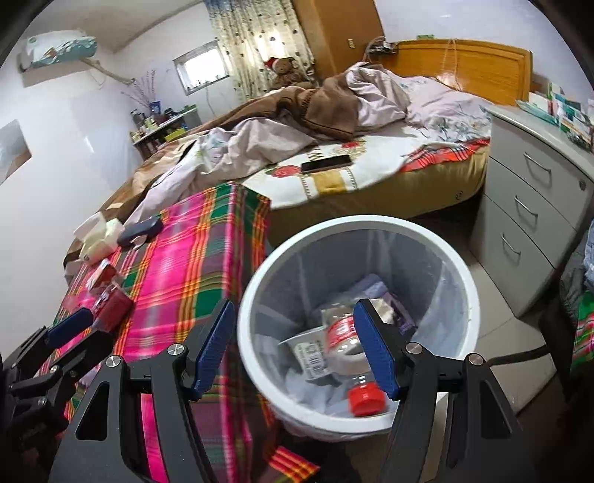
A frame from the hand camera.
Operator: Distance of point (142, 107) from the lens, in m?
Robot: roughly 1.923 metres
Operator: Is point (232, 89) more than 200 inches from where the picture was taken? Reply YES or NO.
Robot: NO
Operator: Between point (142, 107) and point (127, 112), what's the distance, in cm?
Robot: roughly 21.2 centimetres
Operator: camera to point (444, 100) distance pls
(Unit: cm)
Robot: roughly 60.0 centimetres
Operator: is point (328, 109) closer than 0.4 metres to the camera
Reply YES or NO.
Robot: NO
